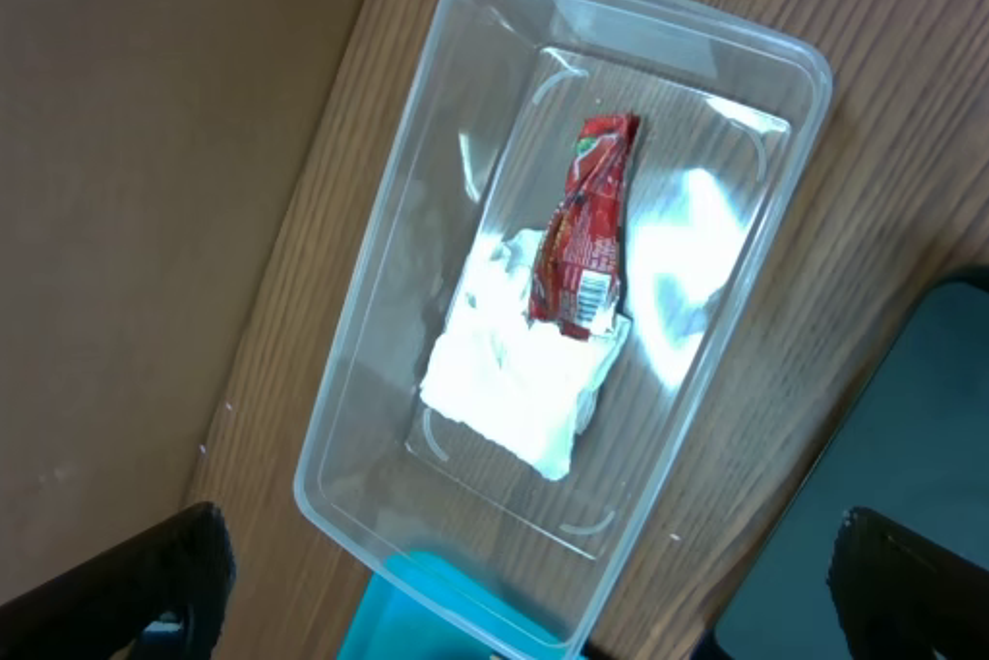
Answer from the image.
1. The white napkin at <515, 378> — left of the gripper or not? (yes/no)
Yes
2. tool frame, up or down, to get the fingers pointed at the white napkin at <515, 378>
For pointing at the white napkin at <515, 378>, the required vertical shift in the gripper frame is down.
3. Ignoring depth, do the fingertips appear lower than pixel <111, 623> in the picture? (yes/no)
No.
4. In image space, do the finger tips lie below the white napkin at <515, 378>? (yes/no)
Yes.
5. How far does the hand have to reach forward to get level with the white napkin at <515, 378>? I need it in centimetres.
Only counting the approach direction, the white napkin at <515, 378> is forward of the fingertip plane by 27.6 cm.
